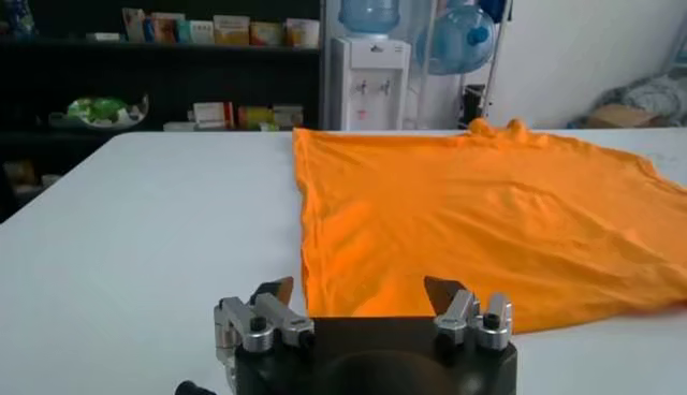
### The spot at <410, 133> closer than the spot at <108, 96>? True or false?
true

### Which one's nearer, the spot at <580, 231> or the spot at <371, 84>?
the spot at <580, 231>

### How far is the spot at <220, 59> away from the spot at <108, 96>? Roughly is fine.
roughly 56 cm

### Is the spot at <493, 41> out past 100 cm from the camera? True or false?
true

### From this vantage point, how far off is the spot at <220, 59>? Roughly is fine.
roughly 166 cm

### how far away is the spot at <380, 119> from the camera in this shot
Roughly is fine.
roughly 163 cm

